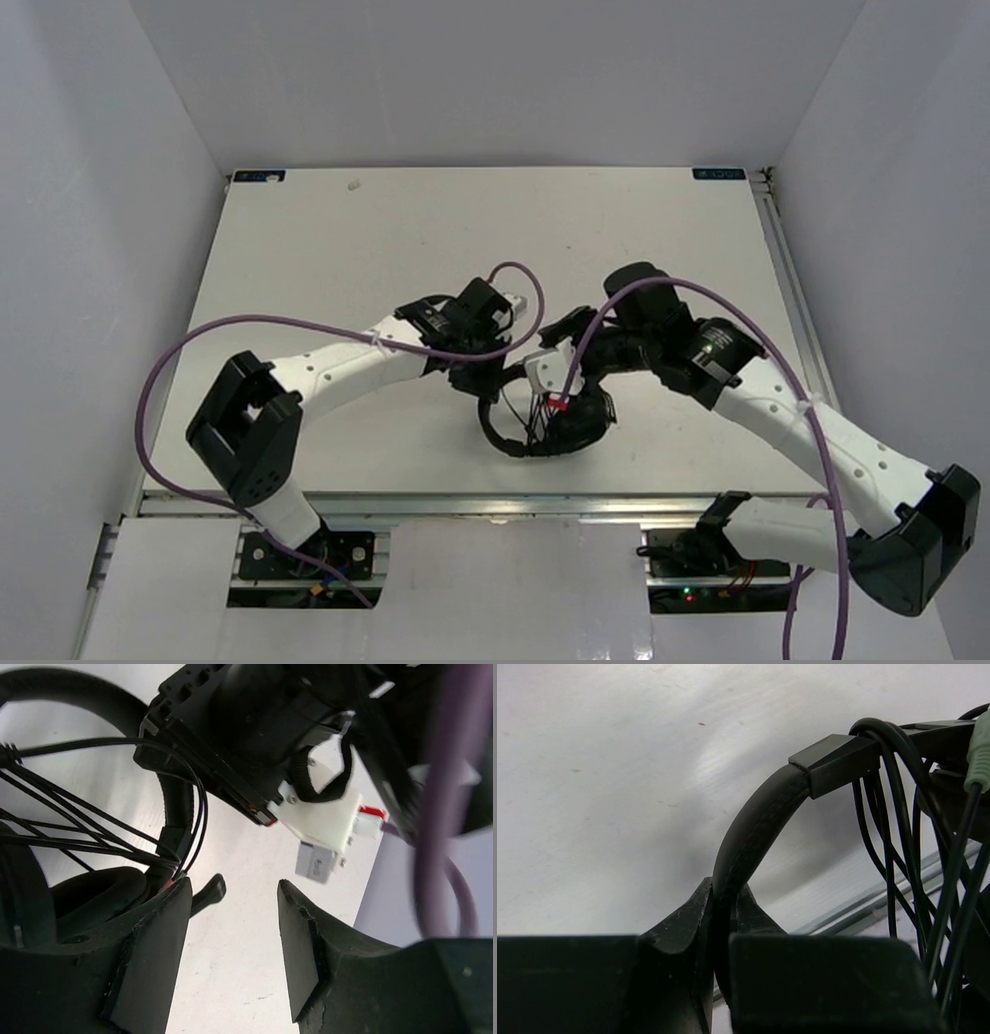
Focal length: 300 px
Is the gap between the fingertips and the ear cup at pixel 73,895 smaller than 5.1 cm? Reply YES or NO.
NO.
